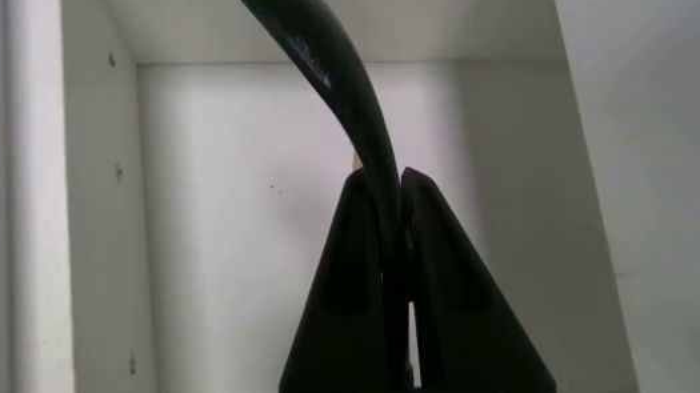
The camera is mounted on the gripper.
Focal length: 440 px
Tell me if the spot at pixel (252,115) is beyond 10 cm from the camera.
Yes.

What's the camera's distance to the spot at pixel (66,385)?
15.2 cm.

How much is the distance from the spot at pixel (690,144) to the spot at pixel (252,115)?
26.1 cm.

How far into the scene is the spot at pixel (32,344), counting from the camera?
14.9 cm.

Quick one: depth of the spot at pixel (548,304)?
34.1 cm.

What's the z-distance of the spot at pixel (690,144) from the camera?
12.8 cm.

